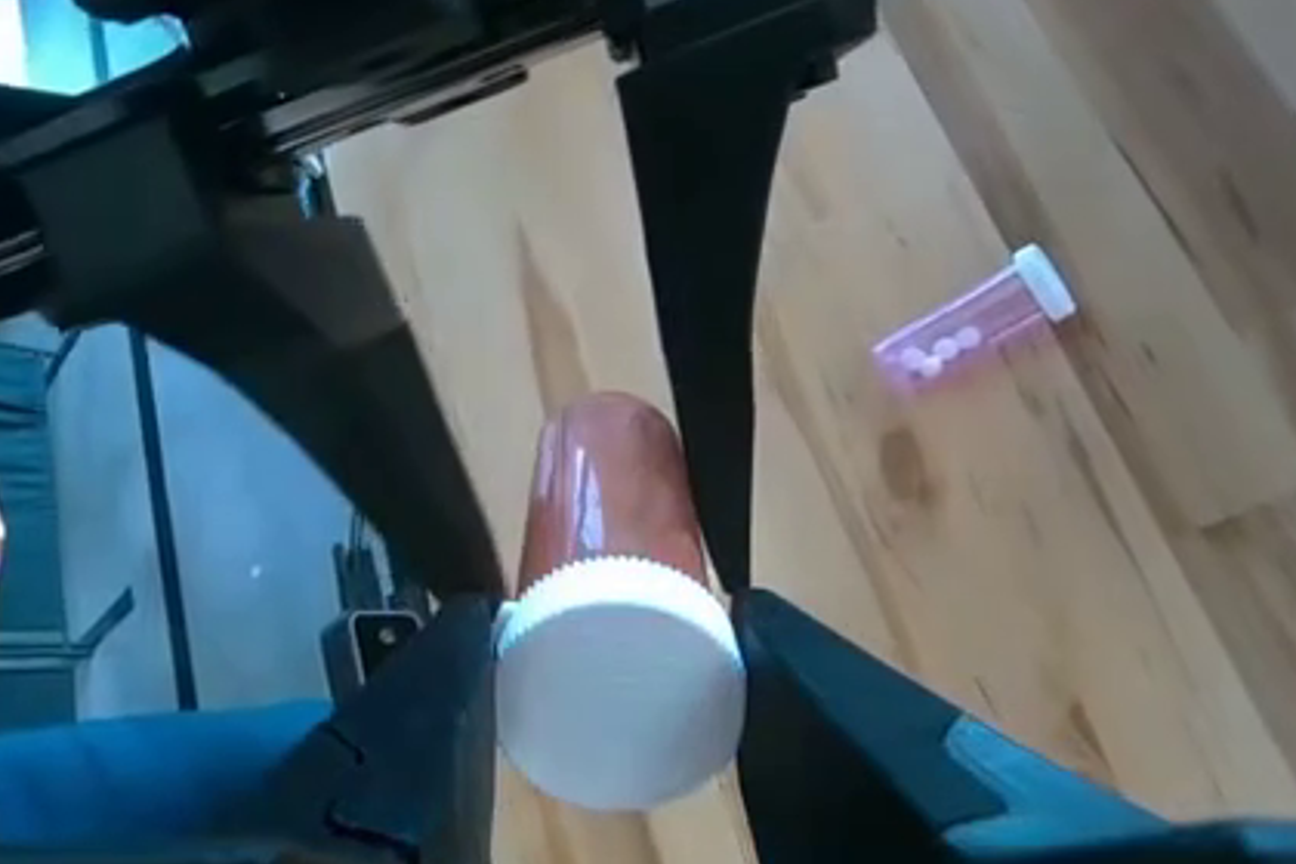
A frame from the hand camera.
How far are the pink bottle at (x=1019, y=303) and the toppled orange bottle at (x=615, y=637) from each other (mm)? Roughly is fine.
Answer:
308 millimetres
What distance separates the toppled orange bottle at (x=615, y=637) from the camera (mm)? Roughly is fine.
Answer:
96 millimetres
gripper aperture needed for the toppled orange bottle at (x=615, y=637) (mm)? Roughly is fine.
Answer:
20 millimetres
